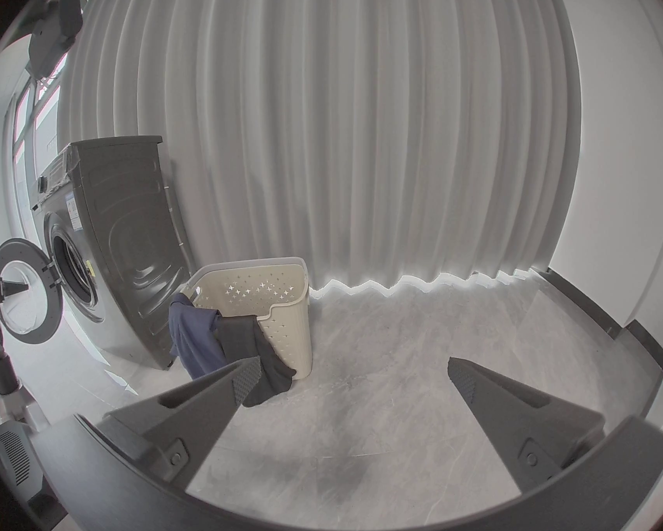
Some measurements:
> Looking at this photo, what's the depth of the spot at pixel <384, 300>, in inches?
Approximately 39.6 inches
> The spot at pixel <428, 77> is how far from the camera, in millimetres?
Approximately 589 millimetres
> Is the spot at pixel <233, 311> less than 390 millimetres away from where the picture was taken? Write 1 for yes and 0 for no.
0
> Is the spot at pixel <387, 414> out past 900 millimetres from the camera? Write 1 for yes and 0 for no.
0
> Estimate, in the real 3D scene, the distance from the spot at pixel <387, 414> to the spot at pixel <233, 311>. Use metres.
Approximately 0.658 metres
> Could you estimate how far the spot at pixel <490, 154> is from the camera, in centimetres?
Approximately 69.3 centimetres
